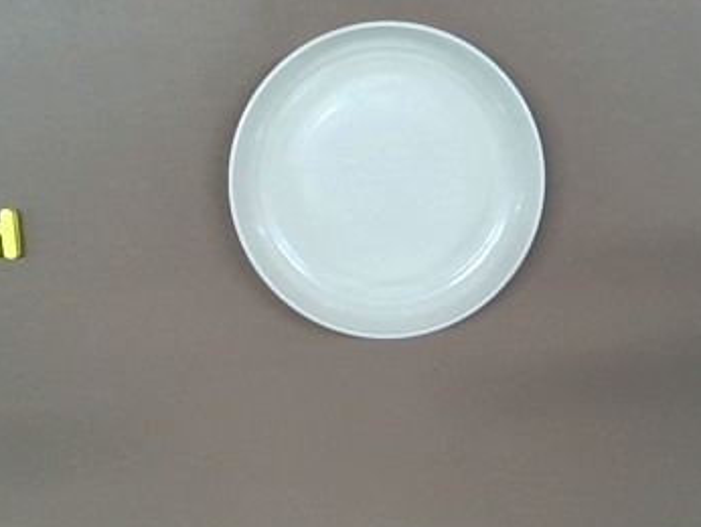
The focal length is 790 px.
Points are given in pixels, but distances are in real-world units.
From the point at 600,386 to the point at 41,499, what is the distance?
415 mm

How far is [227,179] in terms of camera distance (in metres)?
0.496

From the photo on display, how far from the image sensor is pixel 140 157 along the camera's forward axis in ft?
1.709

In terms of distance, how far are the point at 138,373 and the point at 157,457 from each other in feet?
0.211

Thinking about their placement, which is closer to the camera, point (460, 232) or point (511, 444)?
point (460, 232)

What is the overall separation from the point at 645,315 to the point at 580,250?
65 mm

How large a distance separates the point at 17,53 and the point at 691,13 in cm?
42.7

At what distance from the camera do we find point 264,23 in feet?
1.639

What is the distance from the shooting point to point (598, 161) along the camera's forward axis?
0.508m

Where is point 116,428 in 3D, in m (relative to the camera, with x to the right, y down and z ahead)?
(-0.168, 0.119, 0.563)

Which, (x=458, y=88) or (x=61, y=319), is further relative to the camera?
(x=61, y=319)

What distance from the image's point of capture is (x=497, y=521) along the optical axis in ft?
1.857

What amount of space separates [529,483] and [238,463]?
212 millimetres

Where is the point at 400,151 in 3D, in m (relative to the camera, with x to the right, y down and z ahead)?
(0.032, -0.072, 0.508)

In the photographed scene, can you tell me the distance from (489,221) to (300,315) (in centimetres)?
14.2

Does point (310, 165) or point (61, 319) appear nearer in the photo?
point (310, 165)

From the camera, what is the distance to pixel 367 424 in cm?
55.4

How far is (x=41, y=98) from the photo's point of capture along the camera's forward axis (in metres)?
0.515

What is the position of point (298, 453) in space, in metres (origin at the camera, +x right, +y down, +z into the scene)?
(-0.037, 0.136, 0.561)

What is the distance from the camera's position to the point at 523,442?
552 mm

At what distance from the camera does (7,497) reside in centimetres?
57.9
